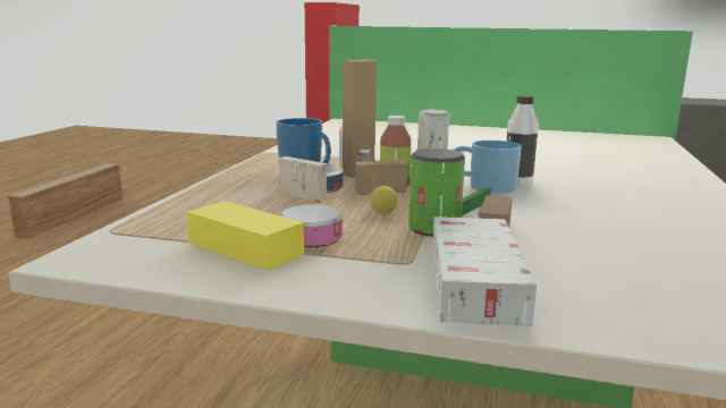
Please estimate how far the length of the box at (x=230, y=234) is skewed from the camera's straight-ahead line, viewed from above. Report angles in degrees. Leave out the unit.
53
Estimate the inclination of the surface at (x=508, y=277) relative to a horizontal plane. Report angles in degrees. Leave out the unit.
0
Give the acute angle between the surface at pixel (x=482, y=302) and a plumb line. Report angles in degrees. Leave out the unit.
0
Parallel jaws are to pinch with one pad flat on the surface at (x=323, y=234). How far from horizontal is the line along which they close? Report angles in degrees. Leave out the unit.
0
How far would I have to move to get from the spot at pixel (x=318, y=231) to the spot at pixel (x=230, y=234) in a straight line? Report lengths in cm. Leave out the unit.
11
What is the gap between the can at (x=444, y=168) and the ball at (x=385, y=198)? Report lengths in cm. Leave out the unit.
4
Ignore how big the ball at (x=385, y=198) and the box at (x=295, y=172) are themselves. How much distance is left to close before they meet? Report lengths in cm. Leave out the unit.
9
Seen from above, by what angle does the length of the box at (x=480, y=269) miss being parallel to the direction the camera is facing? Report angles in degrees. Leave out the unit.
4
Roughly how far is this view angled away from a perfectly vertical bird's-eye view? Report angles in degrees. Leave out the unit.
73
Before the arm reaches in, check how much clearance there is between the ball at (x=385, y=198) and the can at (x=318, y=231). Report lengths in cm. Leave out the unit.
9
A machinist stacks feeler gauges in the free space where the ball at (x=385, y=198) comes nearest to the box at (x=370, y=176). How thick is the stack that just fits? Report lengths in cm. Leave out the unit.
9
